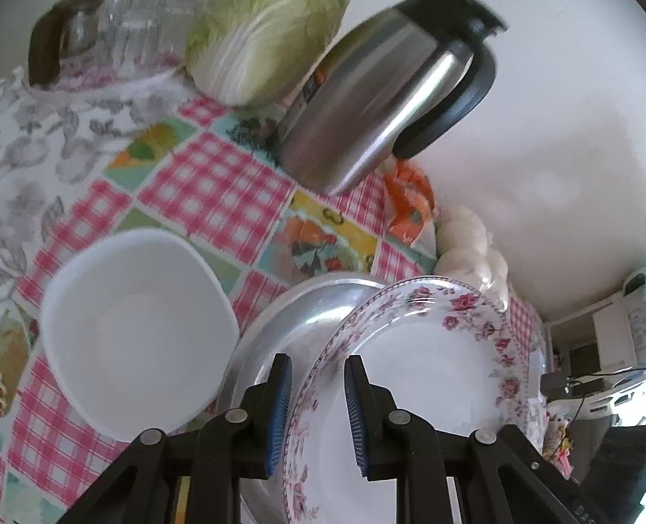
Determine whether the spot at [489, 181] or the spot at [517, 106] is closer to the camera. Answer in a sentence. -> The nearer one is the spot at [517, 106].
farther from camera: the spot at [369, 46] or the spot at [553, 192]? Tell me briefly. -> Looks like the spot at [553, 192].
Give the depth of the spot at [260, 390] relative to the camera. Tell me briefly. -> 0.092 m, roughly.
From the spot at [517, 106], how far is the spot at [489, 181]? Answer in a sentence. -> My estimate is 0.158 m.
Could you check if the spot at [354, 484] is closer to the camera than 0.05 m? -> Nope
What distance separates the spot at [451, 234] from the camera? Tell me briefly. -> About 0.375 m from the camera.
